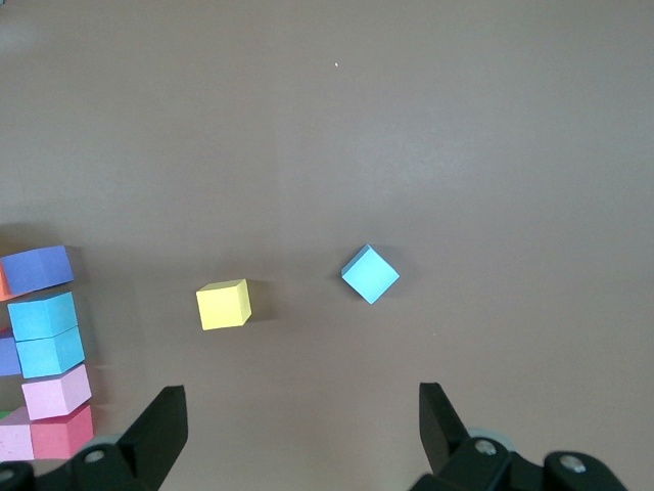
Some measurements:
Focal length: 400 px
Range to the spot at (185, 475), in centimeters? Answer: I'd say 69.1 centimeters.
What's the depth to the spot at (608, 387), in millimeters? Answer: 640 millimeters.
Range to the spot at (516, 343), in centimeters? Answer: The camera is 63.8 centimeters from the spot at (516, 343).
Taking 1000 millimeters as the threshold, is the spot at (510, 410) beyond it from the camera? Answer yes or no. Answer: no
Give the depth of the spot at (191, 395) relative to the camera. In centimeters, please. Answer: Close to 67.2 centimeters.
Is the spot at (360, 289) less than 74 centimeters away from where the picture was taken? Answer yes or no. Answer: yes
